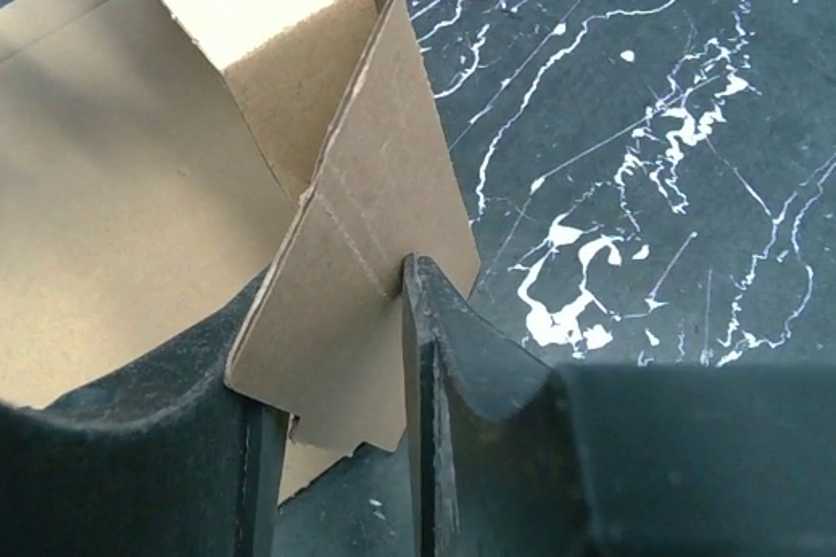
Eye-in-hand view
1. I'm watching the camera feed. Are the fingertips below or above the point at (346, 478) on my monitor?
above
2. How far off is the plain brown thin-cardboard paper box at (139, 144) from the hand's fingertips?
149 mm
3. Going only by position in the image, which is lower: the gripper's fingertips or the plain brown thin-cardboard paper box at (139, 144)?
the gripper's fingertips
